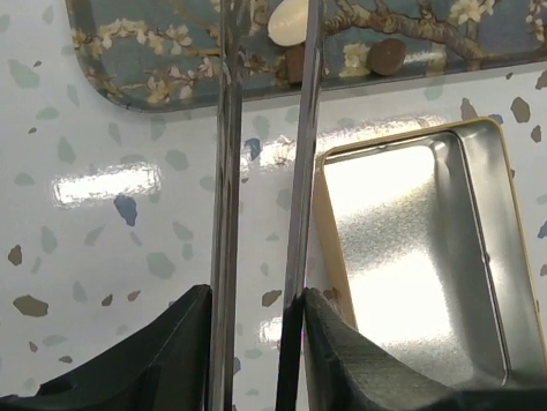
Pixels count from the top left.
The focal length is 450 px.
What's the distance from my viewpoint to the dark round chocolate near column 384, row 60 in centimeters? A rough figure will do. 29 cm
Am I right that the dark round chocolate near column 384, row 60 is wider than 1.2 cm? yes
what is distance of the flowered tray near column 470, row 2 to the camera
In centimeters, please. A rough figure will do. 31 cm
